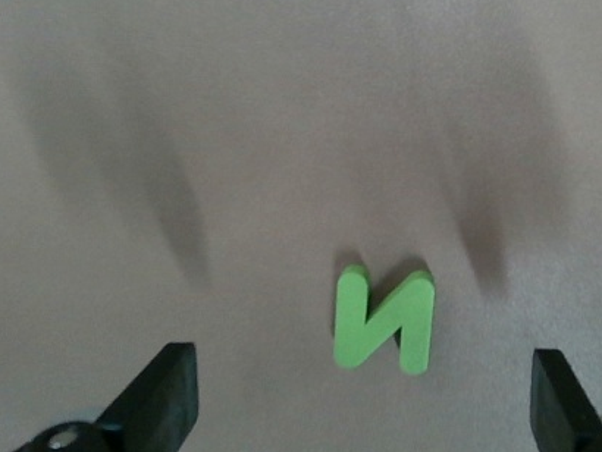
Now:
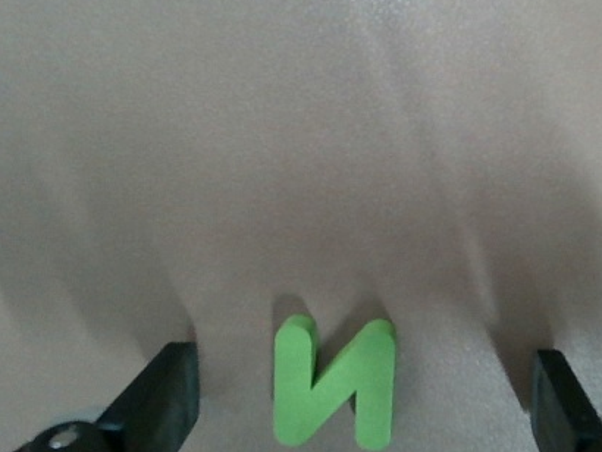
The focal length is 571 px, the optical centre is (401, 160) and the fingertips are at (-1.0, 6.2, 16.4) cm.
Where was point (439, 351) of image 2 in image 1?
[468, 298]
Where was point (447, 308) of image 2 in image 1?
[474, 266]
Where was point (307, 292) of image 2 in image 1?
[361, 246]
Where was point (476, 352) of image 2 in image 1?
[498, 300]
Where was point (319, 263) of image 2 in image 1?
[370, 223]
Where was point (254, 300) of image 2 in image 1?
[319, 251]
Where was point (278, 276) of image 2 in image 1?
[338, 233]
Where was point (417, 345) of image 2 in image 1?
[451, 292]
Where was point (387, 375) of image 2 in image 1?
[427, 315]
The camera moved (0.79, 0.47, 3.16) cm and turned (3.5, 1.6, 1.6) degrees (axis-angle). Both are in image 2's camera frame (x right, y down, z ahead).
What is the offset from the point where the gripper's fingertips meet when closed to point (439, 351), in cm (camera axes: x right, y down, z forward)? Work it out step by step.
In image 1: (468, 298)
Lens distortion: small
Without the rotation = (468, 298) rotated by (-3.5, -1.6, -1.6) degrees = (457, 333)
Shift in x = 457 − 439 = 18 px
Pixels from centre = 457 − 401 = 56 px
Depth = (focal length × move right − pixels from centre × move ahead) / shift = (571 × 0.79 − 56 × 3.16) / 18 = (451.09 − 176.96) / 18 = 274.13 / 18 = 15.2 cm
Right of the camera = (x − centre x) × depth / focal length = (439 − 401) × 15.2 / 571 = 1.0 cm
Down from the camera = (y − centre y) × depth / focal length = (351 − 160) × 15.2 / 571 = 5.1 cm
Offset = (right, down, depth) − fingertips = (1.0, 5.1, 15.2) − (-1.0, 6.2, 16.4) = (2.0, -1.1, -1.2) cm
Would the fingertips close on that exact spot? maybe
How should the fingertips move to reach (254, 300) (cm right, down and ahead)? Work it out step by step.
In image 1: (319, 251)
Lens distortion: small
Without the rotation = (319, 251) rotated by (-3.5, -1.6, -1.6) degrees = (305, 290)
Shift in x = 305 − 254 = 51 px
Pixels from centre = 305 − 401 = -96 px
Depth = (focal length × move right − pixels from centre × move ahead) / shift = (571 × 0.79 − (-96) × 3.16) / 51 = (451.09 − (-303.36)) / 51 = 754.45 / 51 = 14.8 cm
Right of the camera = (x − centre x) × depth / focal length = (254 − 401) × 14.8 / 571 = -3.8 cm
Down from the camera = (y − centre y) × depth / focal length = (300 − 160) × 14.8 / 571 = 3.6 cm
Offset = (right, down, depth) − fingertips = (-3.8, 3.6, 14.8) − (-1.0, 6.2, 16.4) = (-2.8, -2.6, -1.6) cm
Would the fingertips close on that exact spot? no
